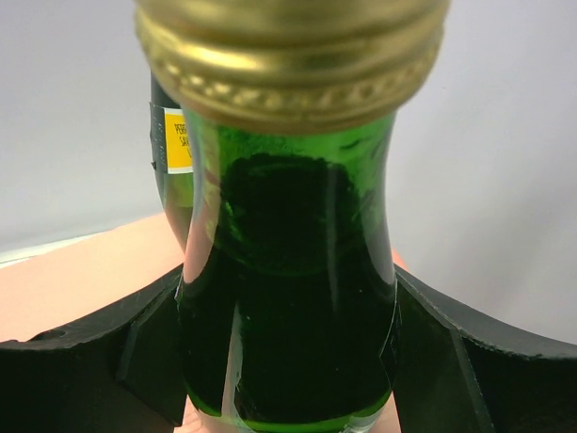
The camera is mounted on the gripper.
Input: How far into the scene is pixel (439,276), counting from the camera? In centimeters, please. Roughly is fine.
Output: 39 cm.
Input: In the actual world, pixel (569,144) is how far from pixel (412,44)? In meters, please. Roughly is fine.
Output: 0.21 m.
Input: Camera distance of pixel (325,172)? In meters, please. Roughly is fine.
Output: 0.07 m.
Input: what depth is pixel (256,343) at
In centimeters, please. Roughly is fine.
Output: 9 cm.
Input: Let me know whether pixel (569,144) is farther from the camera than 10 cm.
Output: Yes.
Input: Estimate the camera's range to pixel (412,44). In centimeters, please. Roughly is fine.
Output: 6 cm.
